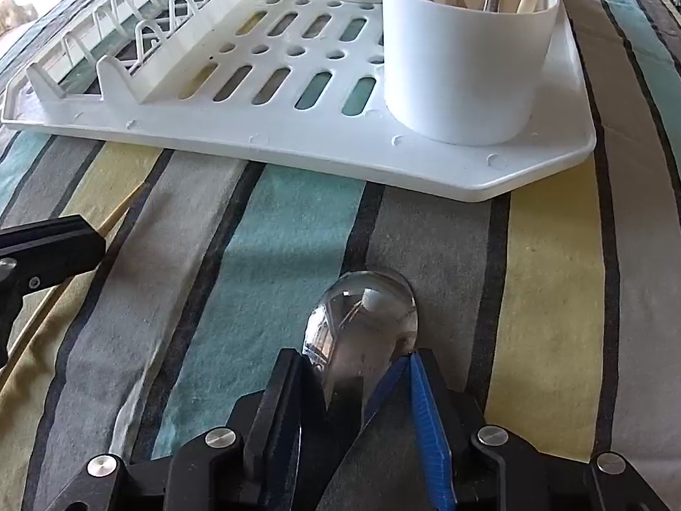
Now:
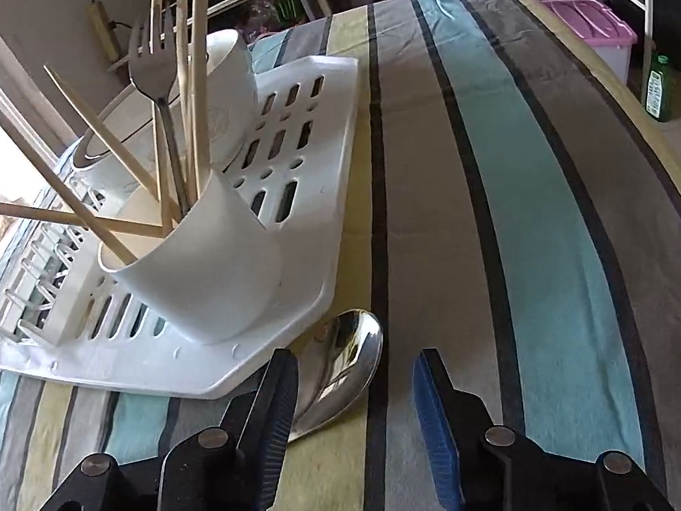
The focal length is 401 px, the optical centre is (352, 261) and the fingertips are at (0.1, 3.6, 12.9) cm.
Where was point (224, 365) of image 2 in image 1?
[477, 169]
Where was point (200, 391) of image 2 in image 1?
[455, 184]
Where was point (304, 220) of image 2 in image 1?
[553, 78]
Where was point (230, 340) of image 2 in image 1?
[482, 148]
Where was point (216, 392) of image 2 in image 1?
[474, 193]
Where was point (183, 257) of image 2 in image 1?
[519, 40]
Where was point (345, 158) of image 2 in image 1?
[572, 48]
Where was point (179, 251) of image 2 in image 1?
[521, 33]
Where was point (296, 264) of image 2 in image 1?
[548, 111]
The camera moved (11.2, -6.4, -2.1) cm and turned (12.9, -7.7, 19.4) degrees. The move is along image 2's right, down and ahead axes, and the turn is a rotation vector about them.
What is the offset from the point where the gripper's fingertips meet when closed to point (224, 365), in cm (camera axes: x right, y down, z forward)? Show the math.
In image 1: (477, 169)
Lens distortion: small
With the camera's turn undone = (477, 169) rotated by (-12.9, 7.7, -19.4) degrees = (508, 212)
Parallax in x = 508 − 224 = 284 px
Pixels from centre = 508 − 352 = 156 px
Depth = (focal length × move right − pixels from centre × move ahead) ÷ parallax = (401 × 11.2 − 156 × (-2.1)) ÷ 284 = (4491.2 − (-327.6)) ÷ 284 = 4818.8 ÷ 284 = 17.0 cm
Right of the camera ≈ -5.8 cm
Down from the camera ≈ 4.7 cm
From the fingertips = (right, down, depth) − fingertips = (-5.8, 4.7, 17.0) − (0.1, 3.6, 12.9) = (-5.9, 1.1, 4.1) cm
Between the fingers? no
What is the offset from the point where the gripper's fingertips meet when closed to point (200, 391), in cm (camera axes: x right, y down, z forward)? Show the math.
In image 1: (455, 184)
Lens distortion: noticeable, but triangulation still works here
With the camera's turn undone = (455, 184) rotated by (-12.9, 7.7, -19.4) degrees = (493, 233)
Parallax in x = 493 − 200 = 293 px
Pixels from centre = 493 − 352 = 141 px
Depth = (focal length × move right − pixels from centre × move ahead) ÷ parallax = (401 × 11.2 − 141 × (-2.1)) ÷ 293 = (4491.2 − (-296.1)) ÷ 293 = 4787.3 ÷ 293 = 16.3 cm
Right of the camera ≈ -6.8 cm
Down from the camera ≈ 5.8 cm
From the fingertips = (right, down, depth) − fingertips = (-6.8, 5.8, 16.3) − (0.1, 3.6, 12.9) = (-6.9, 2.2, 3.4) cm
Between the fingers? no
